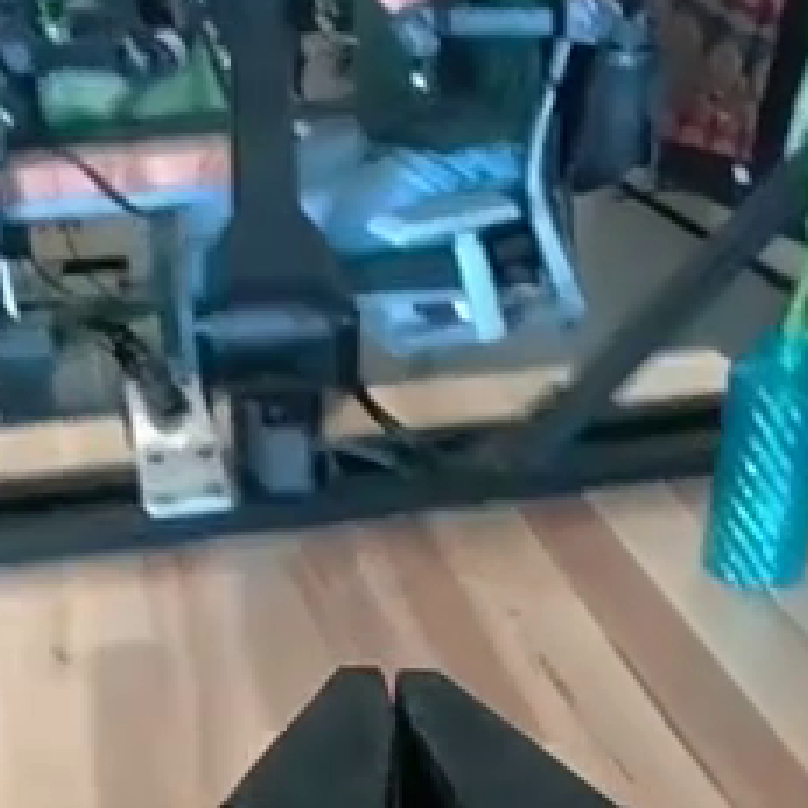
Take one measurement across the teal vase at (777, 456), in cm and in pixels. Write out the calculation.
True size: about 13.5 cm
Opposite edges: (755, 590), (798, 335)
Size in pixels = sqrt((798 - 755)^2 + (590 - 335)^2) = 259 px
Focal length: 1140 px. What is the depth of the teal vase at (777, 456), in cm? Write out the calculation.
Distance from the camera = focal length * true size / size in pixels = 1140 * 13.5 / 259 = 59.4 cm
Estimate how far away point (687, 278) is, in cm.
64.3
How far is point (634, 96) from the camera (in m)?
1.987
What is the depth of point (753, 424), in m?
0.561
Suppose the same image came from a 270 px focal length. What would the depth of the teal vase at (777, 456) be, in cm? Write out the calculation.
Distance from the camera = focal length * true size / size in pixels = 270 * 13.5 / 259 = 14.1 cm
